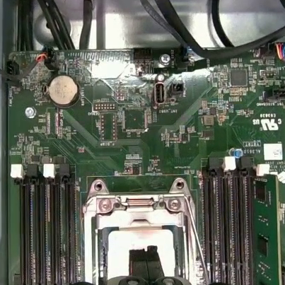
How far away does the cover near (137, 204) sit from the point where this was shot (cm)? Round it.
Approx. 19cm
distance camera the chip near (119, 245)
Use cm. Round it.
Approx. 18cm
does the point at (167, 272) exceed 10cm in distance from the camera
Yep
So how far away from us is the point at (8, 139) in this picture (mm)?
Approx. 191mm
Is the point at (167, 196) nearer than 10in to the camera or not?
Yep
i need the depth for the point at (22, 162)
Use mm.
Approx. 189mm
